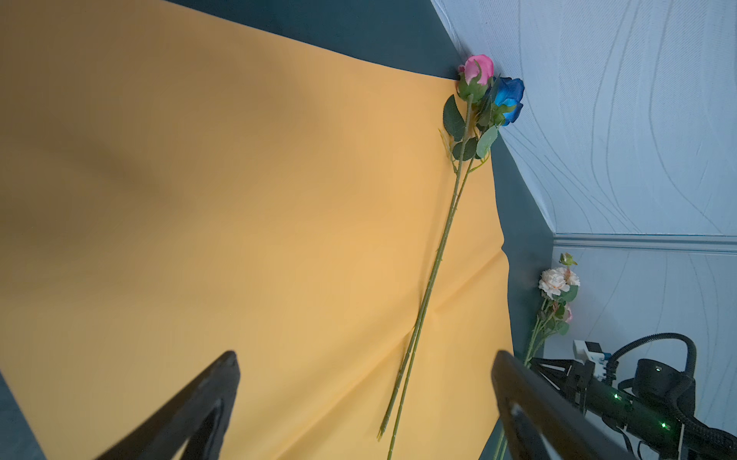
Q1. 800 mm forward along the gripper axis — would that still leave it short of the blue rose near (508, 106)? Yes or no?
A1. No

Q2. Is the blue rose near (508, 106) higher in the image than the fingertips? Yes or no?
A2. Yes

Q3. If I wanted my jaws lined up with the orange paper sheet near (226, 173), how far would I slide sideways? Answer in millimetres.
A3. 92 left

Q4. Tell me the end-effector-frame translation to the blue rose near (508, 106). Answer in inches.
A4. 8.3 right, then 2.4 up, then 13.4 forward

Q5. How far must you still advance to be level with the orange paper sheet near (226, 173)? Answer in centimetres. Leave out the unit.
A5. 10.9

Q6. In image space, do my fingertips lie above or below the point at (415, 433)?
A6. Above

